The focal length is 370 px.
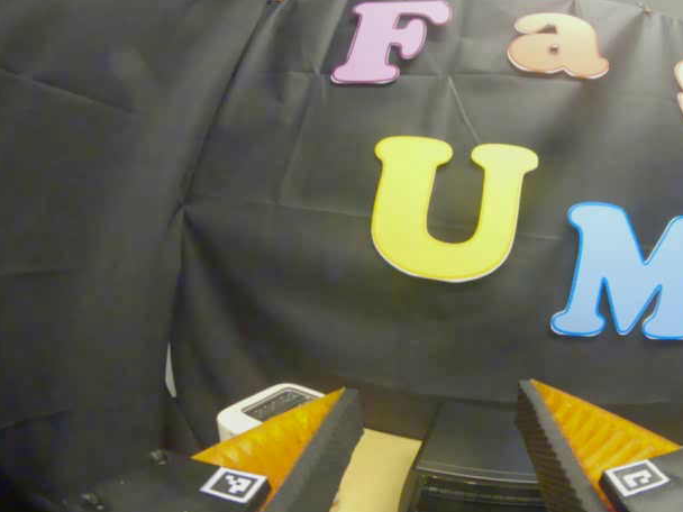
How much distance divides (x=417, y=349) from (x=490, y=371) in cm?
16.3

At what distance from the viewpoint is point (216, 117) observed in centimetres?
93.6

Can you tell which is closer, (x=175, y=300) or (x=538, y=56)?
(x=538, y=56)

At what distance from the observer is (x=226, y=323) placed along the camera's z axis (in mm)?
898

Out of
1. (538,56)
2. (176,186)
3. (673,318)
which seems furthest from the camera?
(176,186)

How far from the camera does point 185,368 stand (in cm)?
93.3

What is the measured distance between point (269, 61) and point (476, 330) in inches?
39.35

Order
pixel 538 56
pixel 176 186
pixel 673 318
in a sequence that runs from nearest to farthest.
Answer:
pixel 673 318 < pixel 538 56 < pixel 176 186

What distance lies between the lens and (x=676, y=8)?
85.1cm

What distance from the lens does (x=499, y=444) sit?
1.431ft

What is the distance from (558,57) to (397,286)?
0.744 metres

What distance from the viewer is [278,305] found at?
84.3cm

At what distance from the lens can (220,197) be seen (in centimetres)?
90.3

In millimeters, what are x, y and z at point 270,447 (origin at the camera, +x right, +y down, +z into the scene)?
(-29, 75, 108)

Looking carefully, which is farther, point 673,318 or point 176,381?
point 176,381

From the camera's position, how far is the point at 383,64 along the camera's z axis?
2.661 feet

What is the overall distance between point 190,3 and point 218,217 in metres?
0.685

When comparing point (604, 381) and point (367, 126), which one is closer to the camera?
point (604, 381)

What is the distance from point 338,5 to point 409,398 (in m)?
1.251

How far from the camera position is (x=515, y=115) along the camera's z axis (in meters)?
0.678

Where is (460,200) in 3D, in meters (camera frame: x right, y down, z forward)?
(0.249, -0.134, 0.723)

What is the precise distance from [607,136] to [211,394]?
1.254m

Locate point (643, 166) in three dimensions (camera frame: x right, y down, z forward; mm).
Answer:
(640, -216, 550)
